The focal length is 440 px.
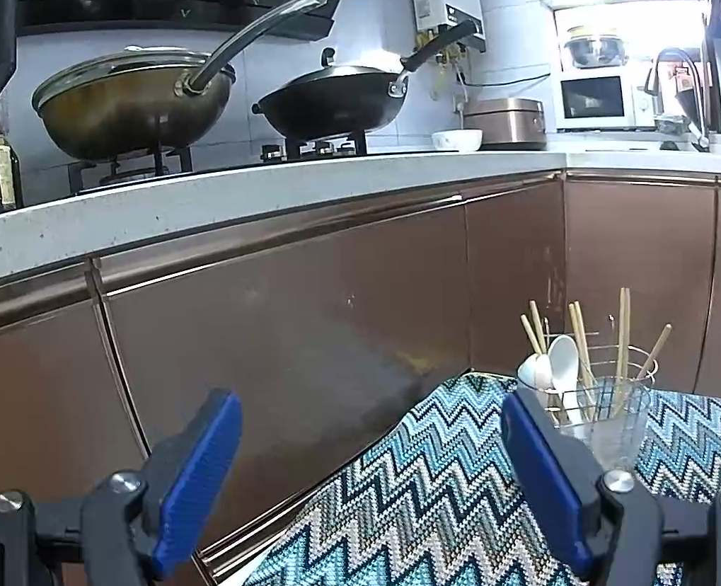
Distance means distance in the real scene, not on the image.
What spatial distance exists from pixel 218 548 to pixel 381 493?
0.198m

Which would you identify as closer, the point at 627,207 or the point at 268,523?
the point at 268,523

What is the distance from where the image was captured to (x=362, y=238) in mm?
522

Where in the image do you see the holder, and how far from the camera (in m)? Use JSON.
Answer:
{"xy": [613, 424], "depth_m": 0.353}

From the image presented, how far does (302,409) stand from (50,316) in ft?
0.969

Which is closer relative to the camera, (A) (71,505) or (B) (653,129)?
(A) (71,505)

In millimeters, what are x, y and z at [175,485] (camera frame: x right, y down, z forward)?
(-40, 41, 81)

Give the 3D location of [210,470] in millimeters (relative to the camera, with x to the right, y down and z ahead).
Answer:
(-38, 45, 98)

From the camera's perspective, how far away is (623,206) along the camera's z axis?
1.018 metres

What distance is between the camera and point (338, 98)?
753mm

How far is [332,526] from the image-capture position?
0.388 metres

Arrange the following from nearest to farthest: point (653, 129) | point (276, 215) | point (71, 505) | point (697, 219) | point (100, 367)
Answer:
point (71, 505) → point (100, 367) → point (276, 215) → point (697, 219) → point (653, 129)

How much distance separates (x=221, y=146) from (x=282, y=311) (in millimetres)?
693

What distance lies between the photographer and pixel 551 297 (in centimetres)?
110.3

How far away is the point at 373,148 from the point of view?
1.351 meters

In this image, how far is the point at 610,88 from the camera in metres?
1.330

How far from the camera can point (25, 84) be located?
0.597 m

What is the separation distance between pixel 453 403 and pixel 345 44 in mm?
1141
